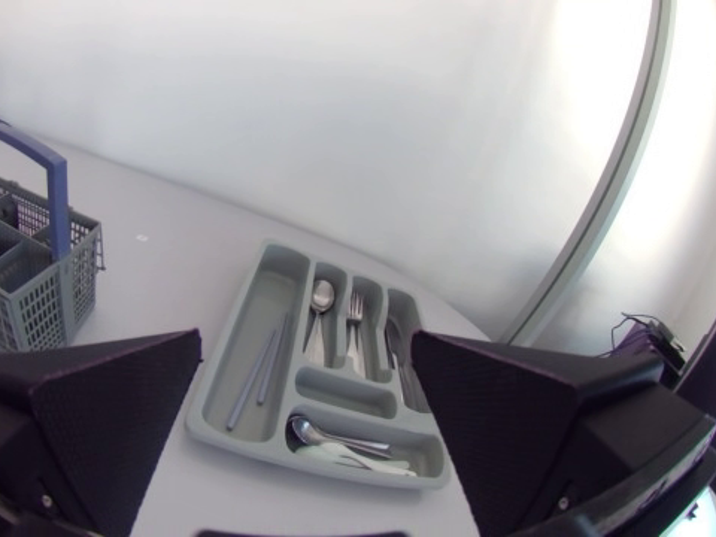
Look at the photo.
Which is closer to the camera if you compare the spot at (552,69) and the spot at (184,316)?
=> spot at (184,316)
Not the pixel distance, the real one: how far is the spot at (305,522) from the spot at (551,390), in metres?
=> 0.300
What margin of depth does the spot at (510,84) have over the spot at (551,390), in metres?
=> 0.609
